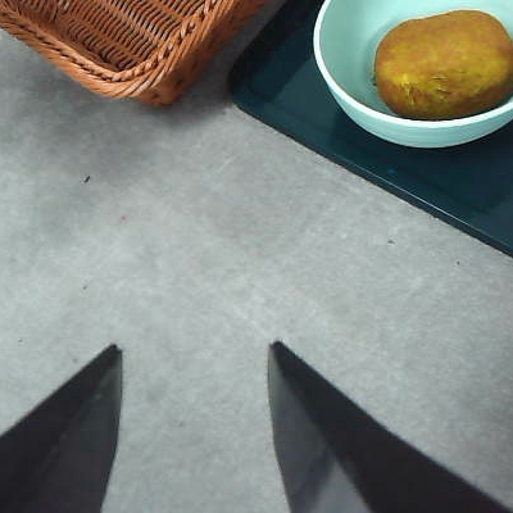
which direction should the robot hand go, and how much, to face the bowl at x=352, y=71 straight on
Options: right: 9 cm; up: 3 cm | left: 9 cm; down: 3 cm | left: 9 cm; up: 3 cm | right: 9 cm; down: 3 cm
Answer: right: 9 cm; up: 3 cm
What's the tool-frame vertical offset between the gripper's line and the golden fruit at x=446, y=63?
Options: down: 4 cm | up: 4 cm
Answer: up: 4 cm
Work out how far left or right the golden fruit at x=446, y=63 is from the claw.
Options: right: 13 cm | left: 13 cm
Answer: right: 13 cm
depth from camera for the golden fruit at x=446, y=63
Options: 16 cm | 8 cm | 4 cm | 29 cm
Answer: 29 cm
If the end effector travels 20 cm straight along where it's pointed, does it stop short of the bowl at x=352, y=71?
Options: No | Yes
Answer: Yes
